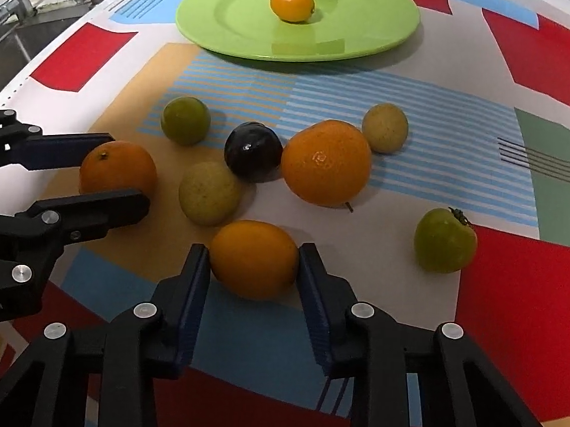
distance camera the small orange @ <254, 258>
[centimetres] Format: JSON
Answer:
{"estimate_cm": 10.4}
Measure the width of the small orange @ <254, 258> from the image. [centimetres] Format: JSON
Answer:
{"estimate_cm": 3.3}
